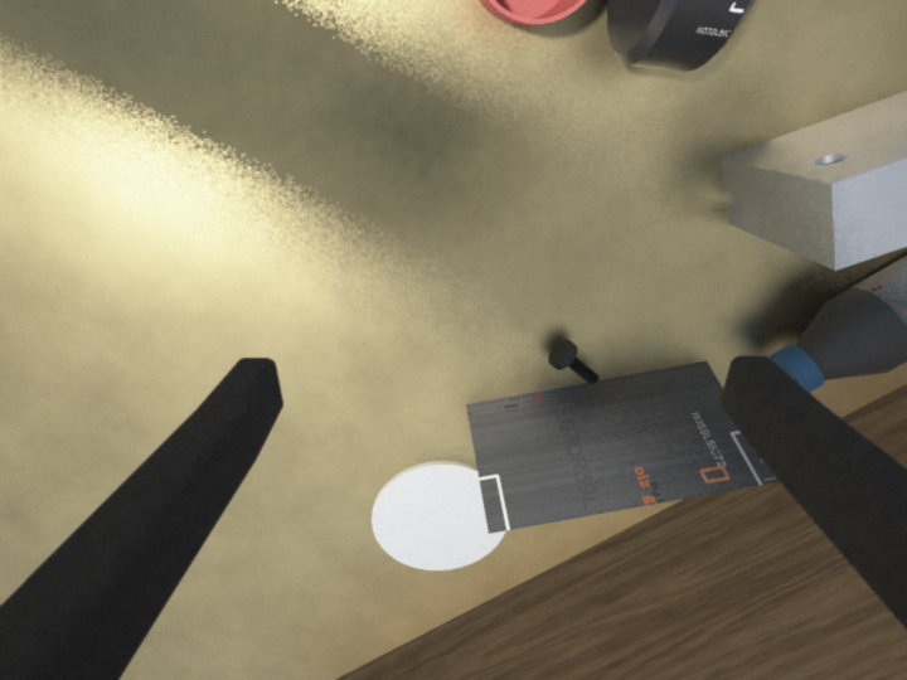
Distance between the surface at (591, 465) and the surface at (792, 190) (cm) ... 17.2 centimeters
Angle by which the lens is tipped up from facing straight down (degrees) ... 25 deg
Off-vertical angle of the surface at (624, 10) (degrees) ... 0 deg
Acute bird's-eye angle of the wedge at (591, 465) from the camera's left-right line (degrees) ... 10 deg
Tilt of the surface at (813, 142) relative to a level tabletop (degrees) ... 90 deg
